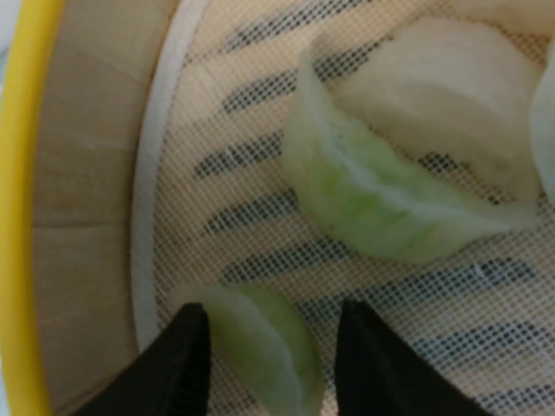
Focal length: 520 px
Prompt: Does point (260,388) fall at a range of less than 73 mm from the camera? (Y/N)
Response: N

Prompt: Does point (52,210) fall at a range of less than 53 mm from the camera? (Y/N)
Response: N

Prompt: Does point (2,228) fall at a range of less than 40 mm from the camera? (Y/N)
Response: N

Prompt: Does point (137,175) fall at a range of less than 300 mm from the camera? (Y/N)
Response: Y

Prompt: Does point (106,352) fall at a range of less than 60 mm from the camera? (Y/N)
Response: N

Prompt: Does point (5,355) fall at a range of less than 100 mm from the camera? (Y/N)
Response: Y

